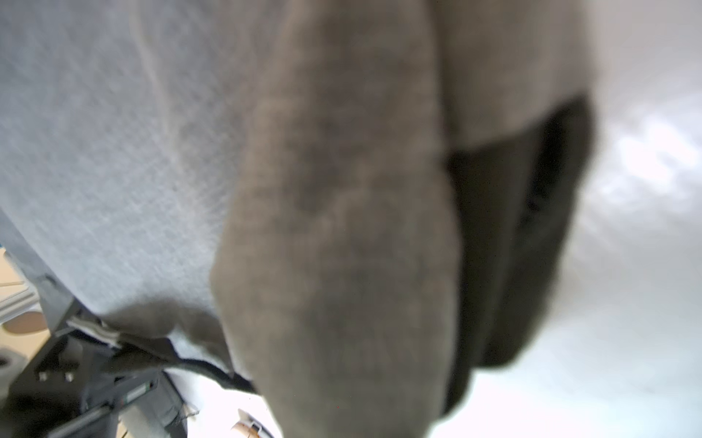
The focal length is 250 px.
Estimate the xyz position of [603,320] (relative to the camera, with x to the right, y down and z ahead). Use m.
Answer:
(0.070, 0.027, 0.068)

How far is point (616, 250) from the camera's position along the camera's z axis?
60 mm

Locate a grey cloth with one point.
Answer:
(342, 227)

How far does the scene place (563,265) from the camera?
67mm

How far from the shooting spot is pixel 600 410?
0.260 feet

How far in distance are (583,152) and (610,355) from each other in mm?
58

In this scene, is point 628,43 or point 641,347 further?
point 641,347

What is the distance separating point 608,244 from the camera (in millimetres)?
61

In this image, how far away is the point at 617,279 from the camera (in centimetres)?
6.3

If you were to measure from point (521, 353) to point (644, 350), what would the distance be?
0.03 metres

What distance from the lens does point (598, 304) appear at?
0.221 ft

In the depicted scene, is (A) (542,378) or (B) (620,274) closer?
(B) (620,274)

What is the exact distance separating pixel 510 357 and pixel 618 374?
27 millimetres

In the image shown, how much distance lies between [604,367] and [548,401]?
0.94 inches

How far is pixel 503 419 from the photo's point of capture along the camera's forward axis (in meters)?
0.10

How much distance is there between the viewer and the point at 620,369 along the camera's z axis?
71 mm

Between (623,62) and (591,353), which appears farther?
(591,353)

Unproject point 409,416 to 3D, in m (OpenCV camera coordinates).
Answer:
(0.015, 0.048, 0.063)
